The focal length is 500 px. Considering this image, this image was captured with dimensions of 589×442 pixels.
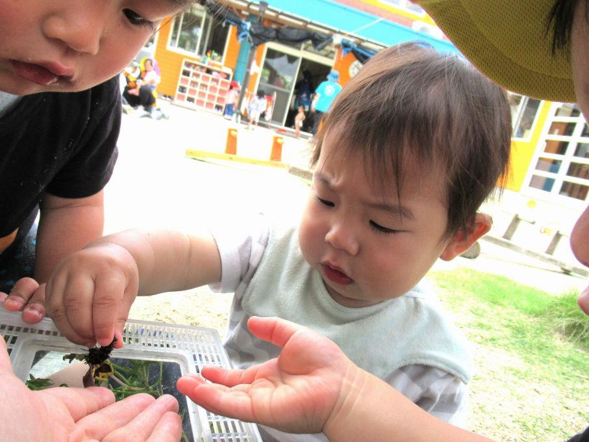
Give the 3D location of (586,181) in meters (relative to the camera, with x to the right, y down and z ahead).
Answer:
(4.95, -0.68, 8.52)

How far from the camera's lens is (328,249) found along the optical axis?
108 cm

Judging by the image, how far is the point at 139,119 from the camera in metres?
7.50

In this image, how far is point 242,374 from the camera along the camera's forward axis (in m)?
0.85

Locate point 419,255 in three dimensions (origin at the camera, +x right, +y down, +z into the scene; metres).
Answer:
(0.27, 0.07, 1.08)

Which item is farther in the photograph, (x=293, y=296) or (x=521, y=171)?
(x=521, y=171)

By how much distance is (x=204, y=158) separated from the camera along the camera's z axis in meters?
5.60

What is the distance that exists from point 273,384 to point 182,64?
39.1 ft

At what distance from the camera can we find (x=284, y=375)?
0.83 m

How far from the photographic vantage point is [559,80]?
880 millimetres

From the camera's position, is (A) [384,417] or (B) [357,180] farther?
(B) [357,180]

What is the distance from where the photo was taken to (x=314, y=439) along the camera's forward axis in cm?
107

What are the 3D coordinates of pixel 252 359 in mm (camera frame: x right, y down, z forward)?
(-104, 341, 1236)

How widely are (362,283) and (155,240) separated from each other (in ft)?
1.51

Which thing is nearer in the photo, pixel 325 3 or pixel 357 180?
pixel 357 180

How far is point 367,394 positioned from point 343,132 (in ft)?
1.73

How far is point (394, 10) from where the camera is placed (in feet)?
41.2

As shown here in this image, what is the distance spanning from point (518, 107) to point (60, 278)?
1176 mm

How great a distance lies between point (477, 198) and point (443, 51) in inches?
14.4

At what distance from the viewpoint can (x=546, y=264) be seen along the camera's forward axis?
521cm

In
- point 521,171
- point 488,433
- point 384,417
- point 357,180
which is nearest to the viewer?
point 384,417

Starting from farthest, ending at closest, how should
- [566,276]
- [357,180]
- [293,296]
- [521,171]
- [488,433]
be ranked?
1. [521,171]
2. [566,276]
3. [488,433]
4. [293,296]
5. [357,180]

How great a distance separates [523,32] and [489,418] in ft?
4.91
